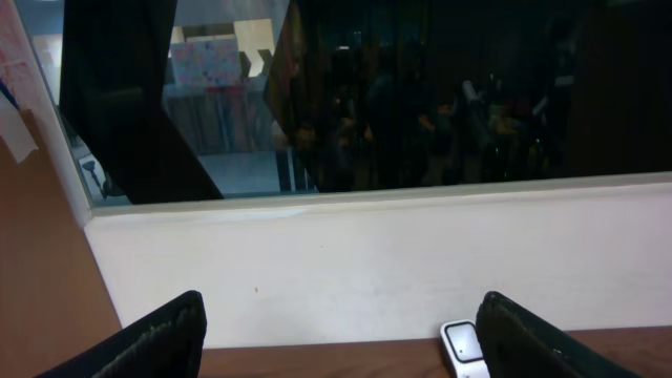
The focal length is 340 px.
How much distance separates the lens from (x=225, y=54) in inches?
25.17

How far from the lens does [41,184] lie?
25.36 inches

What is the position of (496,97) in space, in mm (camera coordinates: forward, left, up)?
(671, -311, 184)

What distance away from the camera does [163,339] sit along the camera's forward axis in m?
0.078

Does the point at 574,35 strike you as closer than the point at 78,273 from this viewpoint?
Yes

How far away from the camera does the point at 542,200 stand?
2.315 feet

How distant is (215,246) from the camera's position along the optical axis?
0.746 meters

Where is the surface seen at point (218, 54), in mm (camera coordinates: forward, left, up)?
(639, 226, 256)

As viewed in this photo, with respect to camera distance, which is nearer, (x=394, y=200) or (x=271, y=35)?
(x=271, y=35)

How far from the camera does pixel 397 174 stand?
2.390 ft

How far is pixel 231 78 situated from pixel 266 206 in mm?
263

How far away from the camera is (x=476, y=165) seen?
723 mm

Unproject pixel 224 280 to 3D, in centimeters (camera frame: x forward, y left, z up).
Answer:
(77.8, 26.2, -20.8)

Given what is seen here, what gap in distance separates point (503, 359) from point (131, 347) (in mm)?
85

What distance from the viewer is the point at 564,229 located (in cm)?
73.0

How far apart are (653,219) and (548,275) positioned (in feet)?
0.791

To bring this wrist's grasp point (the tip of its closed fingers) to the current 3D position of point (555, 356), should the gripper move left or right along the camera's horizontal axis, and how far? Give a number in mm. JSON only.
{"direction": "right", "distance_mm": 41}

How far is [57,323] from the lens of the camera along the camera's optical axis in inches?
25.54

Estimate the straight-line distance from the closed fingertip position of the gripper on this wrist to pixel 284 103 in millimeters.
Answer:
622

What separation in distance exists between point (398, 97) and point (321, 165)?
207 mm

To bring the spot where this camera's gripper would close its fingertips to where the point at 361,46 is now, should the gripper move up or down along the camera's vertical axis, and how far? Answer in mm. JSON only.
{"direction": "up", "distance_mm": 301}

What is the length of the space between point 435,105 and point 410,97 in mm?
54

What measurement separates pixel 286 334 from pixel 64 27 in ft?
2.566

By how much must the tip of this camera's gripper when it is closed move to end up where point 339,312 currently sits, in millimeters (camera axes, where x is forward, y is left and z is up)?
(709, -3, -255)
